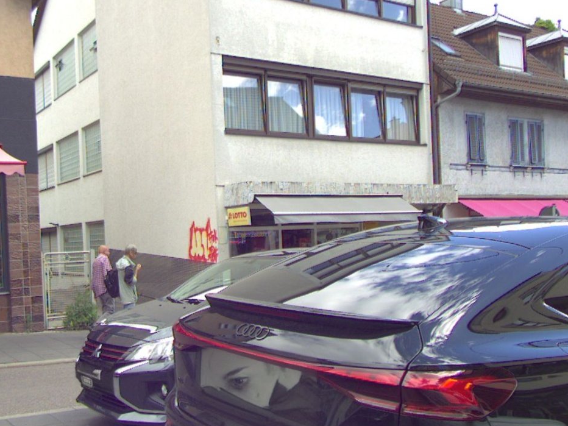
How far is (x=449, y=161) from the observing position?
2010cm

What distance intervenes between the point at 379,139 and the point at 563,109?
32.2 ft

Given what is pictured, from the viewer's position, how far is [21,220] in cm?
1113

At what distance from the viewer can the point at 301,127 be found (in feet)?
54.1

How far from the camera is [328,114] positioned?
17.4 m

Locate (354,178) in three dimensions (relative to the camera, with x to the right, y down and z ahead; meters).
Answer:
(1.86, -0.89, 17.30)

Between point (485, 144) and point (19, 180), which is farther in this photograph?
point (485, 144)

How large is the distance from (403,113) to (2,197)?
504 inches

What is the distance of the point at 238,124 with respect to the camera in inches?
604

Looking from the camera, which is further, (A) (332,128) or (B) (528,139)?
(B) (528,139)

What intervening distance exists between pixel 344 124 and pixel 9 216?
32.5 ft

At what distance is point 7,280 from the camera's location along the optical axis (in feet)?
35.8

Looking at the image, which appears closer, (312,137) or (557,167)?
(312,137)

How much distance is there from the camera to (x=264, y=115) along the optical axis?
15.7m

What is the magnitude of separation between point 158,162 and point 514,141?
1265 centimetres

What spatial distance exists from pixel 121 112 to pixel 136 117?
103 cm

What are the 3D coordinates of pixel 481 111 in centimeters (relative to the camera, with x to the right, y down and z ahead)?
(630, -317, 2131)

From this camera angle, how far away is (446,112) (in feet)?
66.1

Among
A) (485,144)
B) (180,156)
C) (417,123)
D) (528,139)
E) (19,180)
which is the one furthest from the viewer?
(528,139)

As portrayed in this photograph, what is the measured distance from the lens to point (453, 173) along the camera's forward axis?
20222mm

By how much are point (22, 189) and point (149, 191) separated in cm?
575

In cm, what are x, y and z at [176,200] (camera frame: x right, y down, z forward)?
(-284, -31, 1554)

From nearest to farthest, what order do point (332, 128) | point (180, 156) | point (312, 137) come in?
1. point (180, 156)
2. point (312, 137)
3. point (332, 128)
